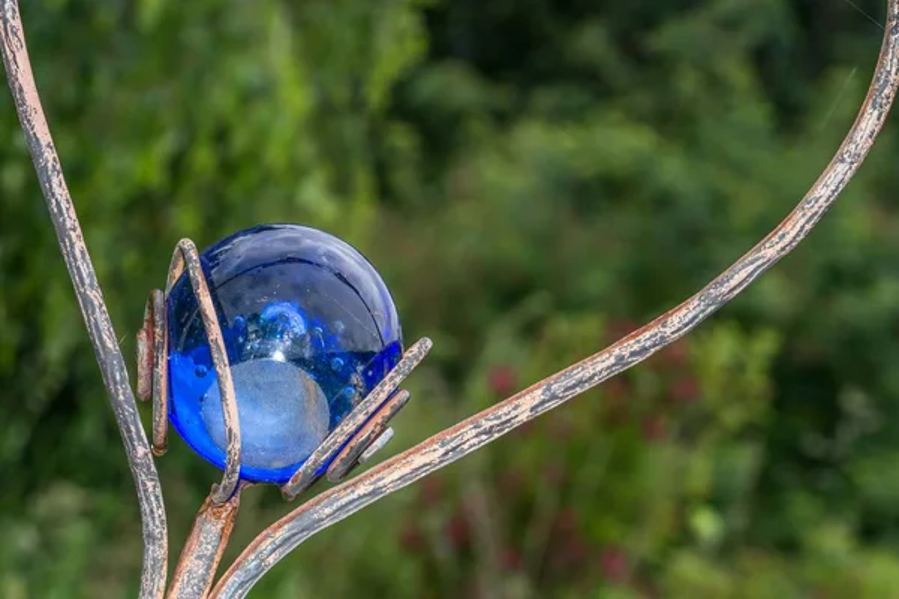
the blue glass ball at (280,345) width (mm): 55
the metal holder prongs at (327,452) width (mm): 56
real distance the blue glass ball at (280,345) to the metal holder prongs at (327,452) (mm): 26
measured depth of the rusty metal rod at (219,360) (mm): 369
